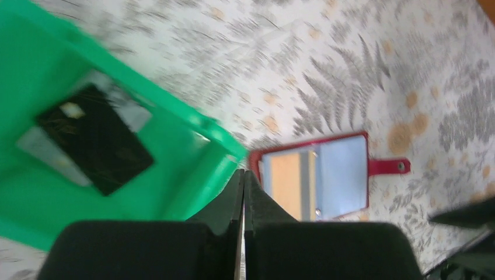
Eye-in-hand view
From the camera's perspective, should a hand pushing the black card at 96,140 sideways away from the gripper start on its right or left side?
Right
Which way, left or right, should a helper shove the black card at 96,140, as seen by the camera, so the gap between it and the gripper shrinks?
Right
